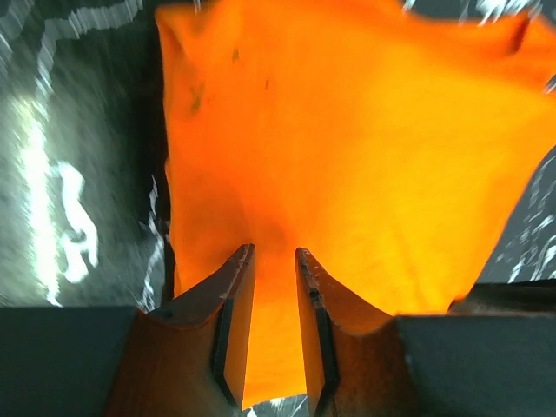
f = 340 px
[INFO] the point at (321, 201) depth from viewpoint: 17 cm
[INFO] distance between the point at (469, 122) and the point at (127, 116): 18 cm
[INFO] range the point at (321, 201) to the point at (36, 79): 13 cm
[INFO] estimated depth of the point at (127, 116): 13 cm
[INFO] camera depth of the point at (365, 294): 20 cm
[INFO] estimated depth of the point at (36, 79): 12 cm
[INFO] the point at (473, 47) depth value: 18 cm
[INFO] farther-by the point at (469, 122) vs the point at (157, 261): 3 cm
